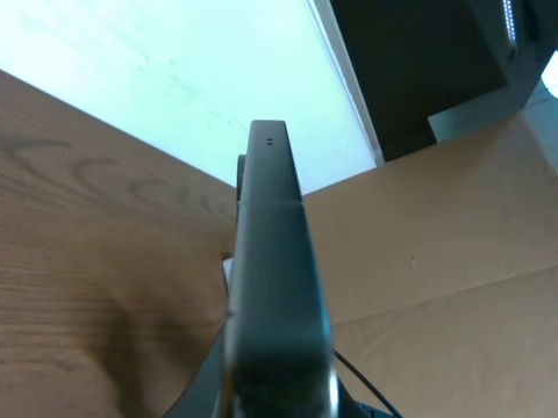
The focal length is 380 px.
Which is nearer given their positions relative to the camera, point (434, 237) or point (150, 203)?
point (150, 203)

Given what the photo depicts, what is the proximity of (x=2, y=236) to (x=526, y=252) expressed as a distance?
1.073 metres

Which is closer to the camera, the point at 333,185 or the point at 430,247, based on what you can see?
the point at 430,247

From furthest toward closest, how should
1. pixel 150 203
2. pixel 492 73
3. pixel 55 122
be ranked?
pixel 492 73 → pixel 150 203 → pixel 55 122

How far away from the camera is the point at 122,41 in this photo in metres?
0.461

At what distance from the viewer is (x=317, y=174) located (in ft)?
3.608

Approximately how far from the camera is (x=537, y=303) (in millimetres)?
920

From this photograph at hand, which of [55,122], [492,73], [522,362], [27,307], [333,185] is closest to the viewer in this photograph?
[27,307]

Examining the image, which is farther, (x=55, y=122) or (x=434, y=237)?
(x=434, y=237)

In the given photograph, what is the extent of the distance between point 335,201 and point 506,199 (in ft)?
1.536

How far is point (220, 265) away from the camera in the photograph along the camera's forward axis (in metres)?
0.788

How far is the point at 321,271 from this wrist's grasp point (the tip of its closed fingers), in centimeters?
109.7

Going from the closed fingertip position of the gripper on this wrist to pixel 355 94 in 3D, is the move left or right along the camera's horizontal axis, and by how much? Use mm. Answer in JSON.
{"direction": "right", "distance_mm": 151}

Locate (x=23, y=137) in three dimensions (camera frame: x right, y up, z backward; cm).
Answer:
(-30.4, 8.5, -44.4)

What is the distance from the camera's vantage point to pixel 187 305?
63.3 centimetres

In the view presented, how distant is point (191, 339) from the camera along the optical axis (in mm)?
608

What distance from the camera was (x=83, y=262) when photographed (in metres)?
0.462

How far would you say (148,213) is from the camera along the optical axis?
62.2 centimetres

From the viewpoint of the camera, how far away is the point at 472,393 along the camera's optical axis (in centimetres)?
93.8

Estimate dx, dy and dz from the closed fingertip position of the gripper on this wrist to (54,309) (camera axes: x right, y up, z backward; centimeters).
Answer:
(-24.1, -7.5, -30.8)

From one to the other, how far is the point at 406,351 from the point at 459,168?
0.526m

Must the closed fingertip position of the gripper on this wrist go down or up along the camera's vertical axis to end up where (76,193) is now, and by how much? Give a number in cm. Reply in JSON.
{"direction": "up", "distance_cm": 5.4}

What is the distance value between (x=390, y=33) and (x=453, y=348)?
2.572ft

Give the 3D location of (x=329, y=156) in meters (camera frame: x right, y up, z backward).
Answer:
(0.132, 0.139, -0.994)

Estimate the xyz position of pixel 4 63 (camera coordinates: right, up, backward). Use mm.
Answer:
(-325, 173, -441)

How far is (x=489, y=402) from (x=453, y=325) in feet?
0.627

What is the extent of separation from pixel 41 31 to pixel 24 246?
0.239 m
